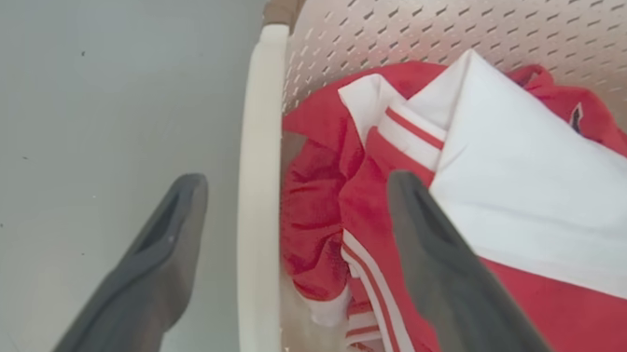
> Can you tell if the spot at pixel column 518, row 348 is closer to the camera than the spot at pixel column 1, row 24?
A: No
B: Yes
B: Yes
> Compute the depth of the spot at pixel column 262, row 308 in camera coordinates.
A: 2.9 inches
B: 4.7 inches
B: 4.7 inches
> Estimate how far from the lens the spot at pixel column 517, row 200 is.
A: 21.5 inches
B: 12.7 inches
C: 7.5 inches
C: 7.5 inches
